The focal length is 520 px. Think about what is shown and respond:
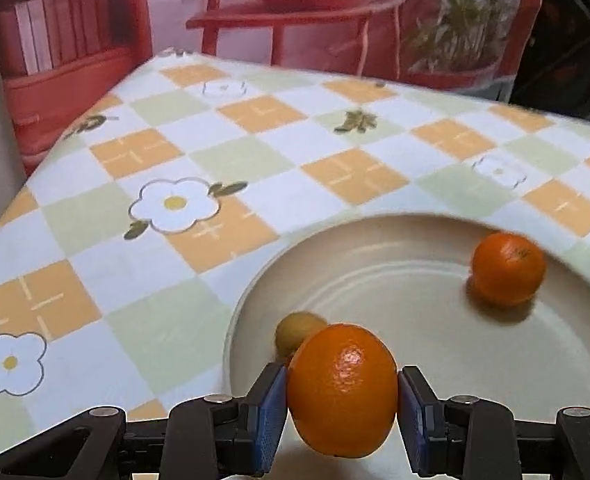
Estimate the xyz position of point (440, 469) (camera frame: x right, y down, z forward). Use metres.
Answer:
(0.031, 0.051, 0.104)

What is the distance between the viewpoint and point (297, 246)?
0.839 feet

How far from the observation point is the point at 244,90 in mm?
453

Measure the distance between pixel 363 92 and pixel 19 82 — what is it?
1.513 feet

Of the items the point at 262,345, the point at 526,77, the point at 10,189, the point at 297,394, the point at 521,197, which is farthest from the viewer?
the point at 526,77

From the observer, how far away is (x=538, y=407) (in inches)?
8.37

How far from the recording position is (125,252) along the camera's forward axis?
285 mm

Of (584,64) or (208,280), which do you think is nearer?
(208,280)

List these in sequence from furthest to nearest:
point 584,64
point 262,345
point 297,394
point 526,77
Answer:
point 526,77
point 584,64
point 262,345
point 297,394

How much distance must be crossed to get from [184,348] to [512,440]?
179 millimetres

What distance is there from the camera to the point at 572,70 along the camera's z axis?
4.086ft

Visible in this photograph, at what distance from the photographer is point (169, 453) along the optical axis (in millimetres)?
82

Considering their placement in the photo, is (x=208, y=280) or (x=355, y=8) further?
(x=355, y=8)

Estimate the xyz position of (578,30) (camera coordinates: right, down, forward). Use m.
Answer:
(0.748, -0.574, 1.167)

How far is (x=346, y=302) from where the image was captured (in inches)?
10.04

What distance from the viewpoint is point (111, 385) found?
0.219m

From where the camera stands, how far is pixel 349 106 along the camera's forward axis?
1.445 ft

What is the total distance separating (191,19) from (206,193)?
0.498 metres

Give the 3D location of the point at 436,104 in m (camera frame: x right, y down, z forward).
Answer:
(0.130, -0.127, 0.461)

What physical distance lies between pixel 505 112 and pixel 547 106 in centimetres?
107.1

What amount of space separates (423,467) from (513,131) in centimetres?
39.6

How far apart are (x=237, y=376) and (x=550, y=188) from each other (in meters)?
0.290

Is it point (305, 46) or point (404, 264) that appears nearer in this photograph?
point (404, 264)
